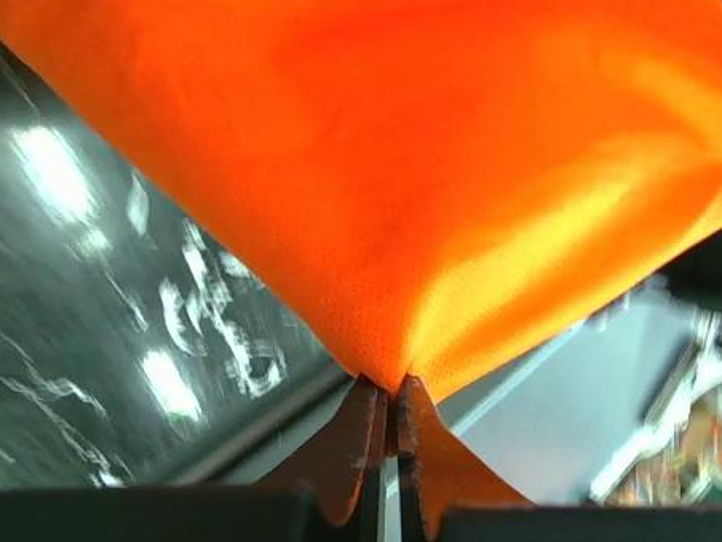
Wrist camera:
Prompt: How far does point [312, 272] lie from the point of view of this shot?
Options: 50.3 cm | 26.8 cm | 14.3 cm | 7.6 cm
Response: 14.3 cm

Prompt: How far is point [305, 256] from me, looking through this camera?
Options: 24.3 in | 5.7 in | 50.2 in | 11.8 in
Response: 5.7 in

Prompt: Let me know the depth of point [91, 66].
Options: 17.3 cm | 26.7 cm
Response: 17.3 cm

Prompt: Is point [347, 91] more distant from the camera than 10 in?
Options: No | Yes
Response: No

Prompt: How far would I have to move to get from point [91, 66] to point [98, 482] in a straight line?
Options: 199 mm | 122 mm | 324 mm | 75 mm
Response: 199 mm

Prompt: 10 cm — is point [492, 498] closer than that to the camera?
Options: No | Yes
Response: Yes

